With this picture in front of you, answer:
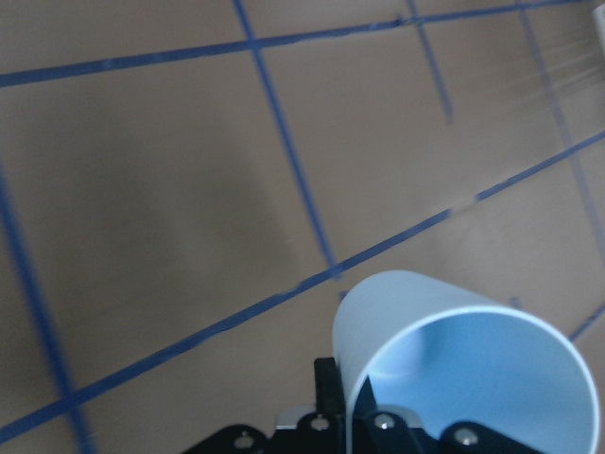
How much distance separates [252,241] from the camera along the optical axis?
43.1cm

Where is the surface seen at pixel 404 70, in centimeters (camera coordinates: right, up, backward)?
(12.7, 20.4, -56.4)

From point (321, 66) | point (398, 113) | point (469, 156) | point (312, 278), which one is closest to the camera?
point (312, 278)

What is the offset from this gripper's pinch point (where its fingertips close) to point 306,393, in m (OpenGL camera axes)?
(-0.011, -0.104, -0.270)

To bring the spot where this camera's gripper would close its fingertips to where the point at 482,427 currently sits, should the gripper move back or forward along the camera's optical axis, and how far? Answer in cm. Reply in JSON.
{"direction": "back", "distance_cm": 5.2}

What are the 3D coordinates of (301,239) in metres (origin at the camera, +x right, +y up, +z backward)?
(-0.004, -0.012, -0.467)

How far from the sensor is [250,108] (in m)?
0.465

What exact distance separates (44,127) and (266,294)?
0.771ft

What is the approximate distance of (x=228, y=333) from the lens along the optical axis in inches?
15.60

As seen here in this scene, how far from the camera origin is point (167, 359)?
362mm

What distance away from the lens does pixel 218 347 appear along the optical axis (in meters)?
0.389

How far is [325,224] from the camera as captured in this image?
0.485 meters

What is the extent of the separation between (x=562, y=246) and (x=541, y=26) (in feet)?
1.181

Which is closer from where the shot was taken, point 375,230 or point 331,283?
point 331,283

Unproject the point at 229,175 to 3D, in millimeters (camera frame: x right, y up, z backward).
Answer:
(-74, 52, -430)

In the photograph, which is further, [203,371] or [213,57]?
[213,57]

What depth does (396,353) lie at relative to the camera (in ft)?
0.715

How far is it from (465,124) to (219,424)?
19.00 inches

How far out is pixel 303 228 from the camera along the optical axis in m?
0.473

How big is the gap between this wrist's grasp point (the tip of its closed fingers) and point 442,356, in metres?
0.075

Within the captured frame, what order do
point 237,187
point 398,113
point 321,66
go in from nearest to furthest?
point 237,187
point 321,66
point 398,113

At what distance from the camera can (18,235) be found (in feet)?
1.046

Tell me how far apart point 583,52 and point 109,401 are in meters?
0.895

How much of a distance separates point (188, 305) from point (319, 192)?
0.190 m

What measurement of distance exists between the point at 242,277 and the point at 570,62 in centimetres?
69.1

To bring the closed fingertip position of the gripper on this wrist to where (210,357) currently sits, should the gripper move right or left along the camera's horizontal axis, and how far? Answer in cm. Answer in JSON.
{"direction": "left", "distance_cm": 9.5}

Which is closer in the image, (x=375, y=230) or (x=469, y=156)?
(x=375, y=230)
